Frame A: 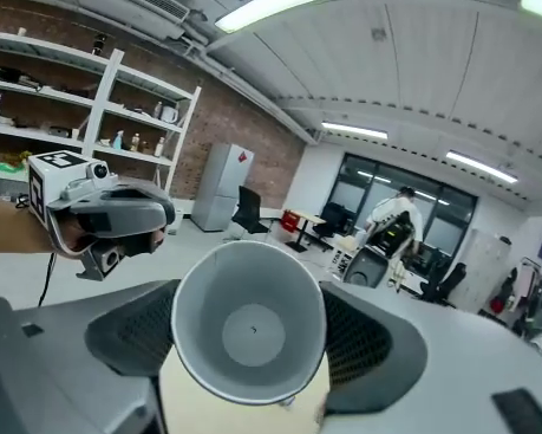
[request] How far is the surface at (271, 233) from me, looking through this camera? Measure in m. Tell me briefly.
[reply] It's about 4.37 metres away.
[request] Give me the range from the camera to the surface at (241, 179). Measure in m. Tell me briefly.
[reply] It's about 3.02 metres away.
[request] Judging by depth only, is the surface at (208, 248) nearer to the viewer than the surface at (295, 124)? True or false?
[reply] True.
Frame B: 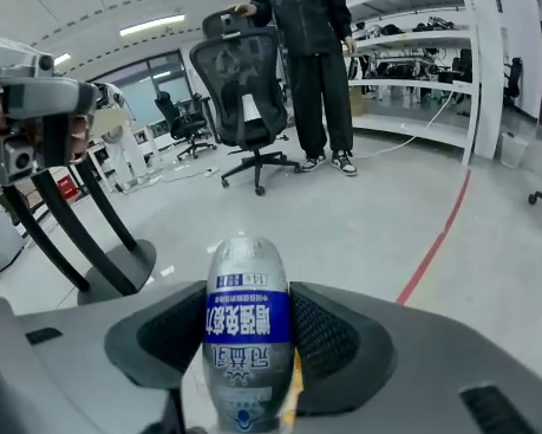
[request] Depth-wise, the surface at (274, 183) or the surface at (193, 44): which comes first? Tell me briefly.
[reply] Looks like the surface at (274, 183).
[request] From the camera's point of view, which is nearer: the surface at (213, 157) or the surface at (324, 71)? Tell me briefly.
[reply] Should be the surface at (324, 71).
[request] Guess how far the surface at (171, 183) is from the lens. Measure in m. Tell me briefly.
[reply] The surface at (171, 183) sits about 1.88 metres away.
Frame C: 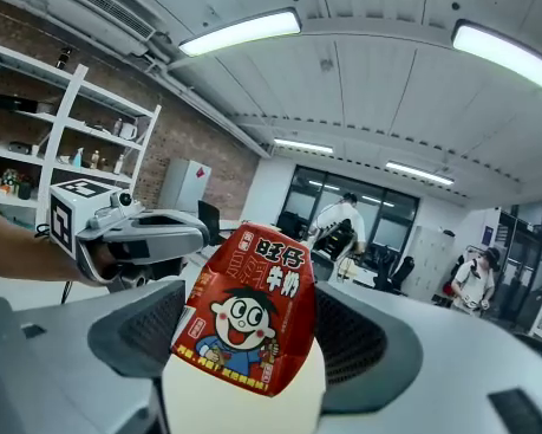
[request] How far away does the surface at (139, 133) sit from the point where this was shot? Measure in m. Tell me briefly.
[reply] Somewhere near 2.03 metres.
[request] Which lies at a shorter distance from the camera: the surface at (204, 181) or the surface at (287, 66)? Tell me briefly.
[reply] Pretty sure it's the surface at (287, 66).
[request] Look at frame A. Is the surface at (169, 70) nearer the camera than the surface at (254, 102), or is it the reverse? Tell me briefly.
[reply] Going with the surface at (169, 70).
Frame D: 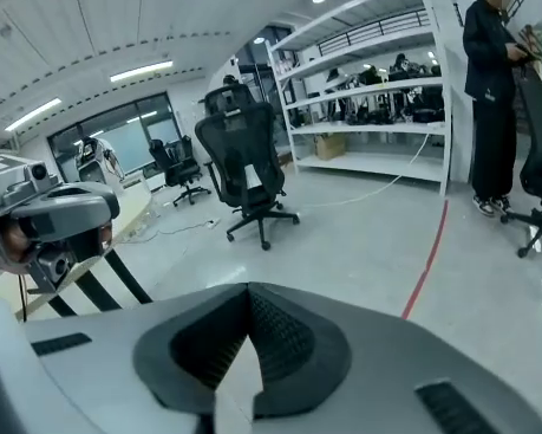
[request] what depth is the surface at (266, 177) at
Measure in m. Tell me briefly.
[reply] About 1.31 metres from the camera.
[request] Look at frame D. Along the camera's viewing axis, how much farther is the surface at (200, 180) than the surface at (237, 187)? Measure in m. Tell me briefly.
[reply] Just about 2.72 metres.
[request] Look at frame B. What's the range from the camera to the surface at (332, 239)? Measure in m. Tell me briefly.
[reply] The surface at (332, 239) sits about 0.85 metres away.
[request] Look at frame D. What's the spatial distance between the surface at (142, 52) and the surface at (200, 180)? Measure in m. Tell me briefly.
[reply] I'd say 3.01 metres.
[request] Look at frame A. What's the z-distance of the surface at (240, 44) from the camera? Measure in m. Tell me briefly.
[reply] About 1.85 metres from the camera.
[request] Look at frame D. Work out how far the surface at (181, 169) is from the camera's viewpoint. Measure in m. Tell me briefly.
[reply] Around 2.66 metres.
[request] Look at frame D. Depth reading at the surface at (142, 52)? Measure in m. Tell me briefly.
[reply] Around 1.85 metres.
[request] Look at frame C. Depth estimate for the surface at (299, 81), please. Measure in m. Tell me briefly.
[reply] Its depth is about 1.97 metres.
